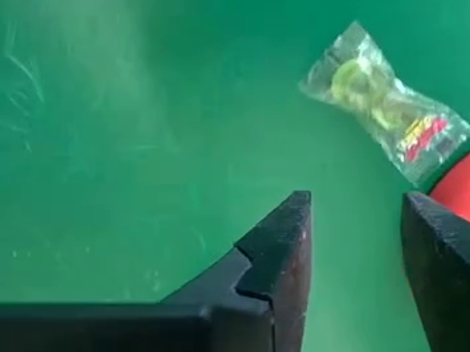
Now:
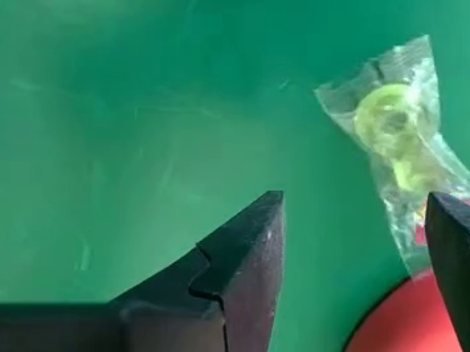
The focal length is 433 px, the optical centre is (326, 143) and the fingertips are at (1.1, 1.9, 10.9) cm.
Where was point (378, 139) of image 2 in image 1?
[353, 100]
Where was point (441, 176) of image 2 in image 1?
[410, 109]
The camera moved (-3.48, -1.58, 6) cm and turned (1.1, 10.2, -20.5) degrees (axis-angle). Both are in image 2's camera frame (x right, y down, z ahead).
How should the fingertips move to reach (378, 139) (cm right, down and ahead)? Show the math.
Same point in image 1: (353, 100)
Lens distortion: small
Corrected for the turn = (353, 100) rotated by (-1.1, -10.2, 20.5) degrees = (289, 107)
Parallax in x = 289 - 378 = -89 px
Pixels from centre = 289 - 326 = -37 px
Depth = (focal length * move right - pixels from centre * move ahead) / parallax = (433 * (-3.48) - (-37) * 6) / (-89) = (-1506.84 - (-222)) / (-89) = -1284.84 / (-89) = 14.4 cm
Right of the camera = (x - centre x) * depth / focal length = (378 - 326) * 14.4 / 433 = 1.7 cm
Down from the camera = (y - centre y) * depth / focal length = (139 - 143) * 14.4 / 433 = -0.1 cm
Offset = (right, down, depth) - fingertips = (1.7, -0.1, 14.4) - (1.1, 1.9, 10.9) = (0.6, -2.0, 3.5) cm
Between the fingers? no
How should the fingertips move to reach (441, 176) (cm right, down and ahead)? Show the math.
Same point in image 1: (410, 109)
Lens distortion: small
Corrected for the turn = (410, 109) rotated by (-1.1, -10.2, 20.5) degrees = (338, 135)
Parallax in x = 338 - 441 = -103 px
Pixels from centre = 338 - 326 = 12 px
Depth = (focal length * move right - pixels from centre * move ahead) / parallax = (433 * (-3.48) - 12 * 6) / (-103) = (-1506.84 - 72) / (-103) = -1578.84 / (-103) = 15.3 cm
Right of the camera = (x - centre x) * depth / focal length = (441 - 326) * 15.3 / 433 = 4.1 cm
Down from the camera = (y - centre y) * depth / focal length = (176 - 143) * 15.3 / 433 = 1.2 cm
Offset = (right, down, depth) - fingertips = (4.1, 1.2, 15.3) - (1.1, 1.9, 10.9) = (3.0, -0.7, 4.4) cm
Between the fingers? no
